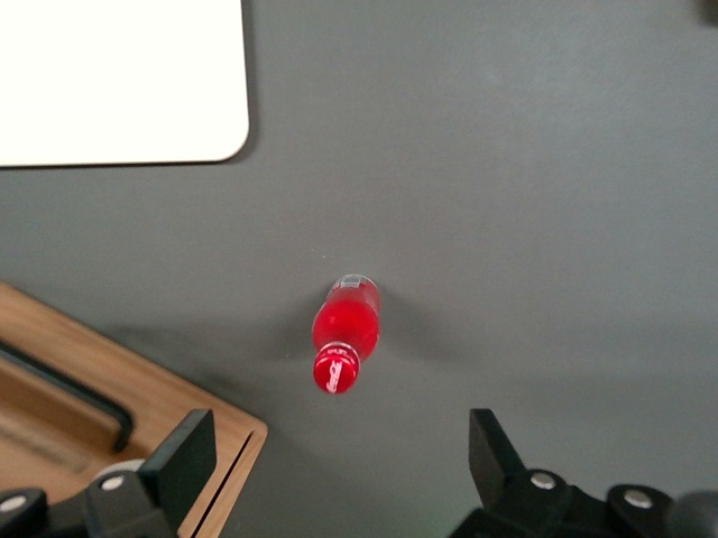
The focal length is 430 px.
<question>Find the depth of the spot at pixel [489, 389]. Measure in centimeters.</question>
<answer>45.6 centimeters.</answer>
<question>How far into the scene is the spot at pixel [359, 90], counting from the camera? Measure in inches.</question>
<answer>15.9 inches.</answer>
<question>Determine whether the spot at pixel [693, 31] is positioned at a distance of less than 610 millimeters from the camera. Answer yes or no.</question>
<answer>Yes.</answer>
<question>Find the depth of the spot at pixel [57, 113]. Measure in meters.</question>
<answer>0.405 meters.</answer>
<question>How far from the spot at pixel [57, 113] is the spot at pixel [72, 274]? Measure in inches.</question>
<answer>6.1 inches.</answer>
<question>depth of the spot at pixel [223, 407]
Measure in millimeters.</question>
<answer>437 millimeters.</answer>
